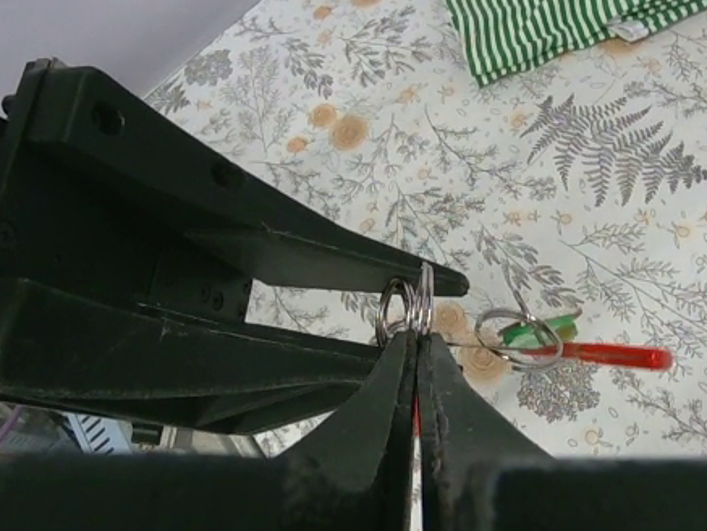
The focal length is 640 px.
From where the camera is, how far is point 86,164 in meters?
0.150

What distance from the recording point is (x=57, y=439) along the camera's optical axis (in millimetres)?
608

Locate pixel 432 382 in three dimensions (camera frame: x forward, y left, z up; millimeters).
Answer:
(107, -14, -20)

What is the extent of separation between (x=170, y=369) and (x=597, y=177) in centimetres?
42.8

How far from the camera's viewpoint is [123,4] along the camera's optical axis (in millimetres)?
741

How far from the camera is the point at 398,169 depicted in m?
0.573

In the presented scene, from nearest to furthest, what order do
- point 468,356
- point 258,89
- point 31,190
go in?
point 31,190
point 468,356
point 258,89

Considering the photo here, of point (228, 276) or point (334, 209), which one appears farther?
point (334, 209)

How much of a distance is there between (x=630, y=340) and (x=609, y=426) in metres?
0.063

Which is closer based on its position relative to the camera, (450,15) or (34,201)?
(34,201)

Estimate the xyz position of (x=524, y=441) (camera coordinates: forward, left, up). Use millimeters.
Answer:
(81, -22, -23)

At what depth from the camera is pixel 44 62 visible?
0.157m

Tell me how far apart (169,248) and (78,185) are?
3.5 cm

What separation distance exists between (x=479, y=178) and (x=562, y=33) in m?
0.155

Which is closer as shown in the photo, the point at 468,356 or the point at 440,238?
the point at 468,356

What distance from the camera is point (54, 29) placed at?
0.722m

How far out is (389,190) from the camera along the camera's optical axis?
1.863ft

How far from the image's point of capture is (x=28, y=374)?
131 mm

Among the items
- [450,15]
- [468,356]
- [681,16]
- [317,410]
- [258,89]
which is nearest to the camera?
[317,410]

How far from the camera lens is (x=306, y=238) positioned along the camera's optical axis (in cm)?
17.6

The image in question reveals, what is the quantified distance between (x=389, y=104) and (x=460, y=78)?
72 millimetres

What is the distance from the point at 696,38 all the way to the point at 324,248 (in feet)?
1.591

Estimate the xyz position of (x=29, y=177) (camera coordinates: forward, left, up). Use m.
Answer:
(0.147, 0.071, 0.019)
